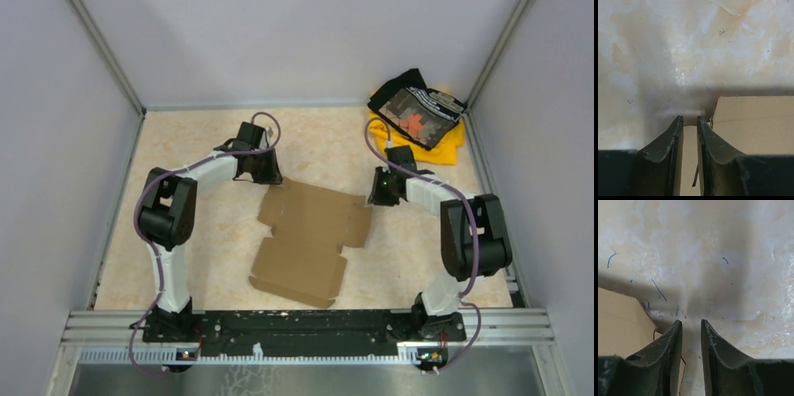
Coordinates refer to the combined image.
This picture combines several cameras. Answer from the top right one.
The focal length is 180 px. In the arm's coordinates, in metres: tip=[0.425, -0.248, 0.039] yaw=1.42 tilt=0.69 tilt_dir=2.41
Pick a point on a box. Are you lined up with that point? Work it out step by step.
Box: at (767, 122)
Going straight down, the gripper lands at: (680, 111)
Offset right in the picture ≈ 0.120 m
Offset up in the picture ≈ -0.036 m
Picture right, in the arm's axes = (cos(yaw), sin(yaw)) = (cos(1.42), sin(1.42)) = (0.150, 0.989)
Picture up, in the arm's axes = (-sin(yaw), cos(yaw)) = (-0.989, 0.150)
Move = offset right * picture right + offset up * picture up = 0.120 * (0.150, 0.989) + (-0.036) * (-0.989, 0.150) = (0.054, 0.113) m
Goal = tip + move = (0.425, -0.248) + (0.054, 0.113) = (0.479, -0.135) m
Length of the move = sqrt(0.054^2 + 0.113^2) = 0.125 m
Lined up (within 0.02 m)? 0.125 >= 0.02, so no
